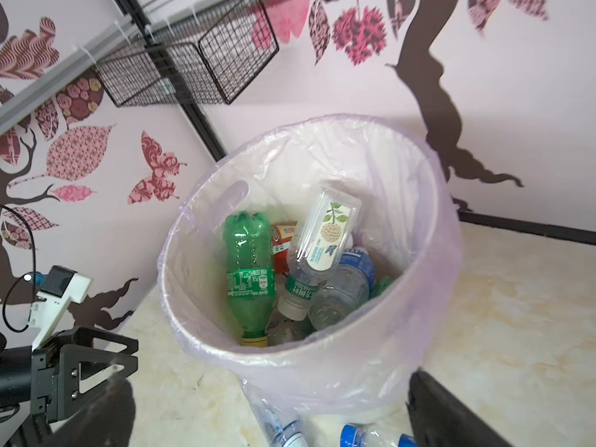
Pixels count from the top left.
Prompt: what's the forward distance to the green bottle seen at x=251, y=281 from the fingertips along the gripper's pointing direction
[centimetres]
Response: 21.4cm ahead.

Prompt: What's the distance to the leaf-printed bottle seen at x=320, y=238 from the camera position, in centimetres?
Response: It's roughly 34.0cm from the lens.

Prompt: How much does the wrist need to advance for the fingertips to be even with the bin seen at x=343, y=372, in centimetres?
Response: Around 6.6cm forward.

